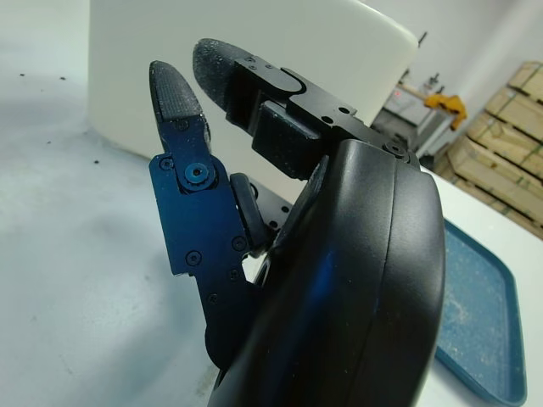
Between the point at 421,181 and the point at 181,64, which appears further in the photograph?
the point at 181,64

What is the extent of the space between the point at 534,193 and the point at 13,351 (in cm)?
328.7

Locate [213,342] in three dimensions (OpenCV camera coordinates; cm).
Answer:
(-1.3, 3.8, 6.8)

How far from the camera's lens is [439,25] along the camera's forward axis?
9.177ft

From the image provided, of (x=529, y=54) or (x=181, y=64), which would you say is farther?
(x=529, y=54)

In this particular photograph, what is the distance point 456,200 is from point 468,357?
0.370m

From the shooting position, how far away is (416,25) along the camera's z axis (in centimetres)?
290.2

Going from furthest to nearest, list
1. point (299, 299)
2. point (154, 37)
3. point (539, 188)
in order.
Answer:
point (539, 188) > point (154, 37) > point (299, 299)

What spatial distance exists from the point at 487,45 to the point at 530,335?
11.725 feet

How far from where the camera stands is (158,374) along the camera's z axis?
4.30 inches

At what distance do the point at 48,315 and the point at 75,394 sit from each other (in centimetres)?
3.6

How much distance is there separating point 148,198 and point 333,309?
166 mm

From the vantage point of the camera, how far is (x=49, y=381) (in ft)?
0.310

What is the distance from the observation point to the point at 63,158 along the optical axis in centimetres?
18.0

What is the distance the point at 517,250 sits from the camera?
41.4 cm

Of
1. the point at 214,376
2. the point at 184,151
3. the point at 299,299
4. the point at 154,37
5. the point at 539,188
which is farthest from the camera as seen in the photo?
the point at 539,188

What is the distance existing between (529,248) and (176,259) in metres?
0.638

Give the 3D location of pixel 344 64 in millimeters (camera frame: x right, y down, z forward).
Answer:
(51, -84, 158)

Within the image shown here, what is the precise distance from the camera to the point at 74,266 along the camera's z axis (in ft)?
0.425

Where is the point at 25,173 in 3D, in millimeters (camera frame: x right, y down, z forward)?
(-151, -16, 161)

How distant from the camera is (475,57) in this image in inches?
104.58

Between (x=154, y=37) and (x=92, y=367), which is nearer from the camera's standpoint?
(x=92, y=367)

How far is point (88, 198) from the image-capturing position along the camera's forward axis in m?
0.163
